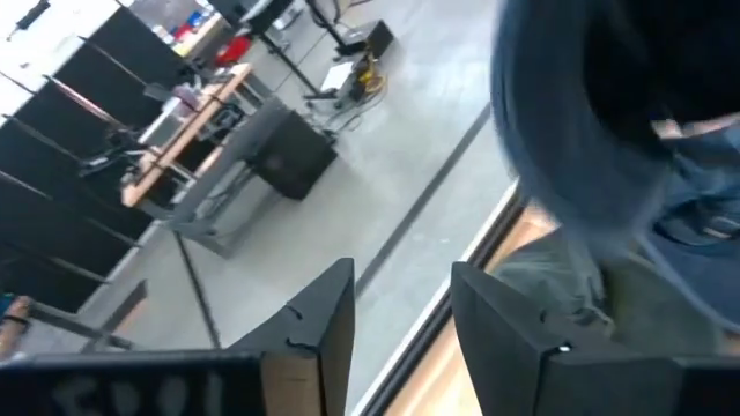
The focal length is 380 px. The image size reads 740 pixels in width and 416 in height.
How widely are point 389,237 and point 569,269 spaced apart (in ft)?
5.191

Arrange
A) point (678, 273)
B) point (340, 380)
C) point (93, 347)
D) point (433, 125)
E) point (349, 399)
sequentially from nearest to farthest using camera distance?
point (340, 380), point (678, 273), point (349, 399), point (433, 125), point (93, 347)

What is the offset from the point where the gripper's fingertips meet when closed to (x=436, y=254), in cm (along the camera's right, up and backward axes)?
(27.8, -17.9, -160.4)

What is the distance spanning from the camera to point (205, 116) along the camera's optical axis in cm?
257.9

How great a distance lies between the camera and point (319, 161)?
9.083ft

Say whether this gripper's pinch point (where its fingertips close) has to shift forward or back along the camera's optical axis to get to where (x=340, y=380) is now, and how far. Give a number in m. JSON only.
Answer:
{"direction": "back", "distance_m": 0.027}

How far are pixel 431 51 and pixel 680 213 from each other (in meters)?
2.723

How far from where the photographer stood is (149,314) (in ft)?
11.028

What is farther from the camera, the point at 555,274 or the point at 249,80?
the point at 249,80

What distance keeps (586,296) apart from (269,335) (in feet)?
1.331

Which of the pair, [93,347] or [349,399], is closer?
[349,399]

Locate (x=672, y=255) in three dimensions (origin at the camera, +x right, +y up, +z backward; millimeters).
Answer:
(274, -41, -340)

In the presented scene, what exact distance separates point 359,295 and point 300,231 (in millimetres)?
858

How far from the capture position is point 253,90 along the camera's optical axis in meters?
2.784

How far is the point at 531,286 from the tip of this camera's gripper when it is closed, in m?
0.358

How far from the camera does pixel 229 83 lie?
2.589 m

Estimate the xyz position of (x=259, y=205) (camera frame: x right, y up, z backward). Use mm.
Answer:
(-971, 54, -3197)

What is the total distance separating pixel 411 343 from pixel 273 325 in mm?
449

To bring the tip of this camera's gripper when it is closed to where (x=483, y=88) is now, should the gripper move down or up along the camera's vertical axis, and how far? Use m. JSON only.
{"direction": "up", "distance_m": 0.733}

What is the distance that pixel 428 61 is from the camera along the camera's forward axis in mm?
2763

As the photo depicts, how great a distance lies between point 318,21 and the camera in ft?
10.257

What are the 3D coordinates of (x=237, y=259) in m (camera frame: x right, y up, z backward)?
(-1.063, -0.376, -2.927)

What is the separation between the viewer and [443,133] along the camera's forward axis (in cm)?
217.8

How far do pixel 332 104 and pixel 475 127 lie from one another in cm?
164.3

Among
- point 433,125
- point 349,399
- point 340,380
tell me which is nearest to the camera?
point 340,380

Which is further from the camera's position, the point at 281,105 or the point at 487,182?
the point at 281,105

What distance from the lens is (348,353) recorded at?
92 millimetres
